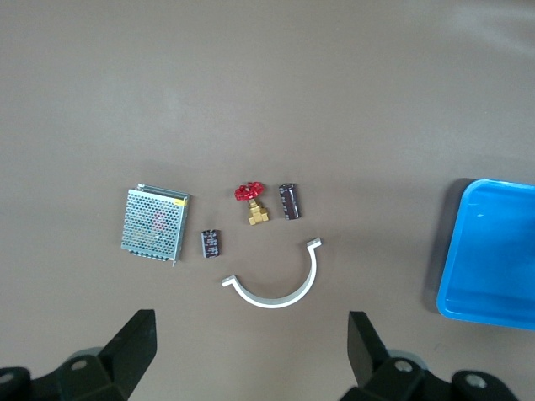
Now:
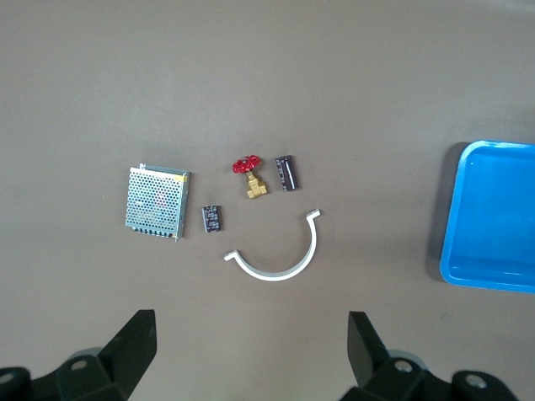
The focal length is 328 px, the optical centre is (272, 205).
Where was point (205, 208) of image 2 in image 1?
[205, 233]
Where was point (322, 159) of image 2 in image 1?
[325, 188]
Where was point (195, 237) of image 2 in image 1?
[193, 261]
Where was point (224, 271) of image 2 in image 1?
[221, 296]
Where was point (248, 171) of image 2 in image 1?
[250, 198]
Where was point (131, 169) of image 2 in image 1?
[130, 191]
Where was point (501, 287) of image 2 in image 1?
[496, 323]
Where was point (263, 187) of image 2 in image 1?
[265, 214]
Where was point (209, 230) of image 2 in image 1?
[208, 255]
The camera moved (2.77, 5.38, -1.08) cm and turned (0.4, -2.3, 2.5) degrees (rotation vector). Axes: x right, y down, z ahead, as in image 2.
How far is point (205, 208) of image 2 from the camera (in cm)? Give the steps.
In image 1: (205, 233)
Lens distortion: small
Corrected for the turn = (205, 233) rotated by (-0.4, 2.3, -2.5) degrees = (220, 238)
Disparity in y = 238 - 208 = 30 px
Pixels from centre = 238 - 205 = 33 px
Depth = (focal length * move down - pixels from centre * move ahead) / disparity = (328 * 5.38 - 33 * (-1.08)) / 30 = (1764.64 - (-35.64)) / 30 = 1800.28 / 30 = 60.0 cm
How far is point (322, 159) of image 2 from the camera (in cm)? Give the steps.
In image 1: (325, 188)
Lens distortion: small
Corrected for the turn = (325, 188) rotated by (-0.4, 2.3, -2.5) degrees = (338, 188)
Disparity in y = 188 - 159 = 29 px
Pixels from centre = 188 - 205 = -17 px
Depth = (focal length * move down - pixels from centre * move ahead) / disparity = (328 * 5.38 - (-17) * (-1.08)) / 29 = (1764.64 - 18.36) / 29 = 1746.28 / 29 = 60.2 cm
